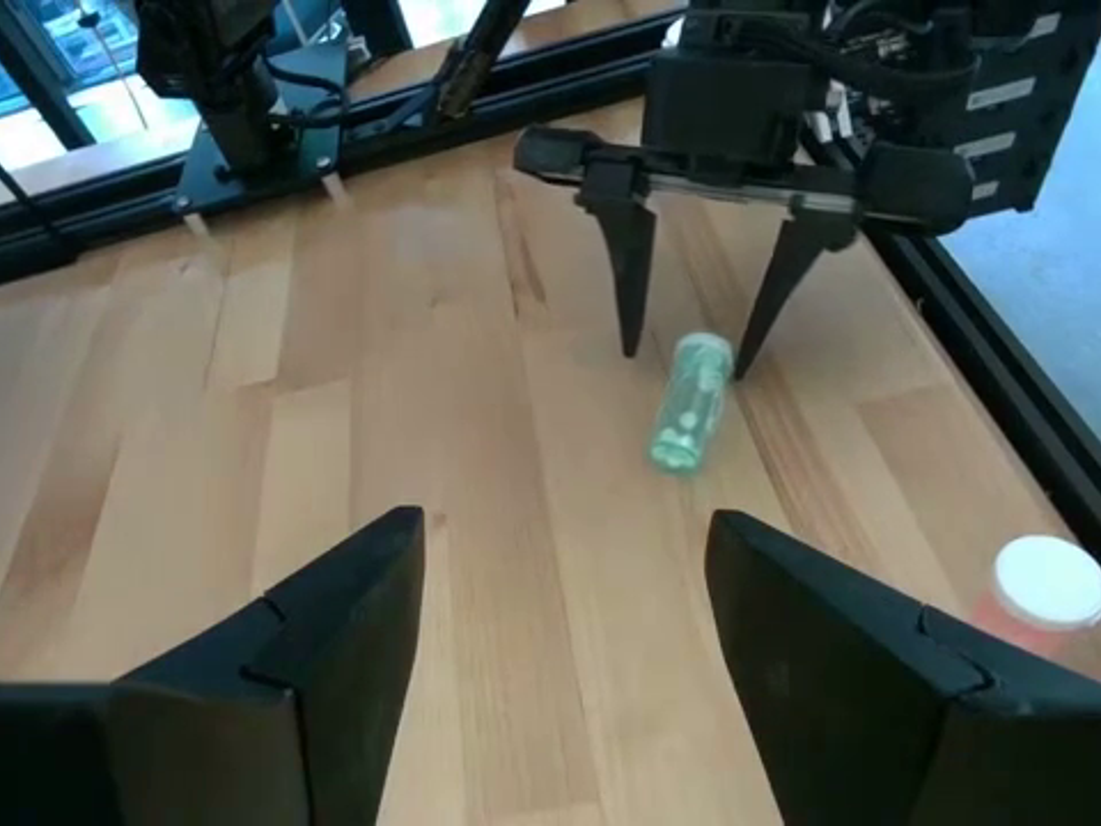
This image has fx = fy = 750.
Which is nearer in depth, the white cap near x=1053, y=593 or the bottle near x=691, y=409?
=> the white cap
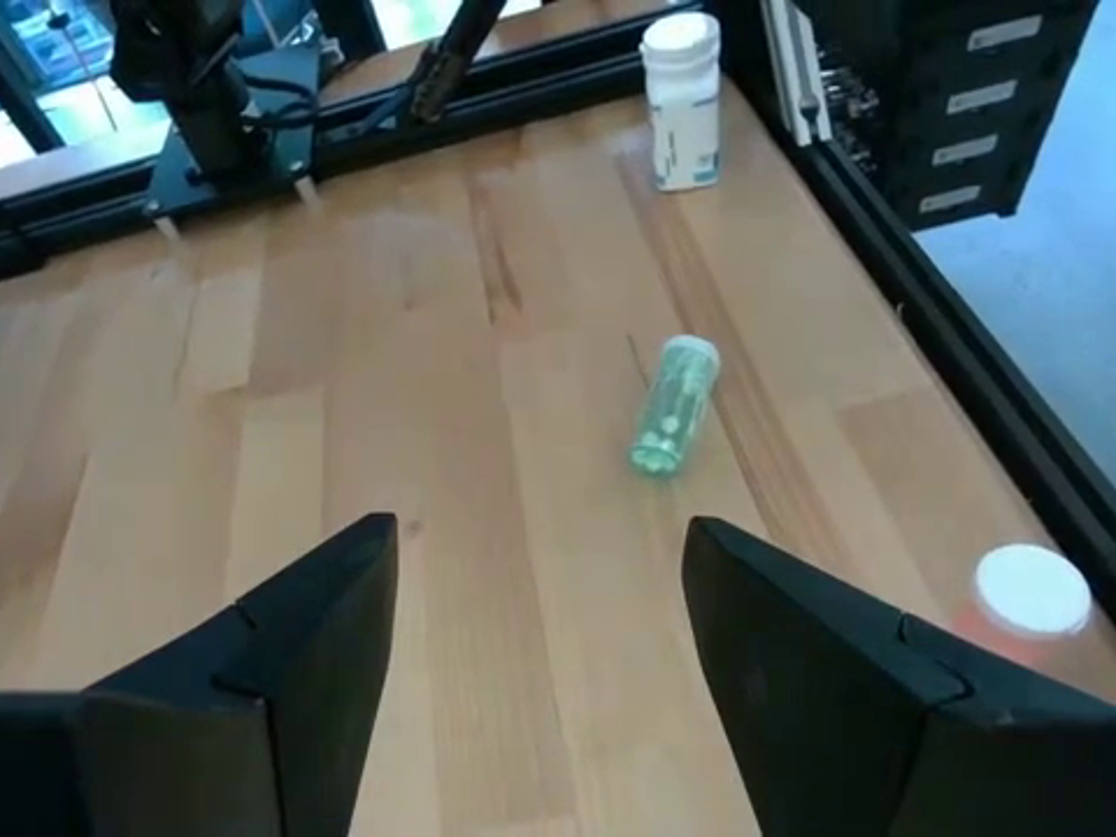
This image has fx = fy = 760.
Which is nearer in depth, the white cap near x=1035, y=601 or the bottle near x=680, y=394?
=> the white cap
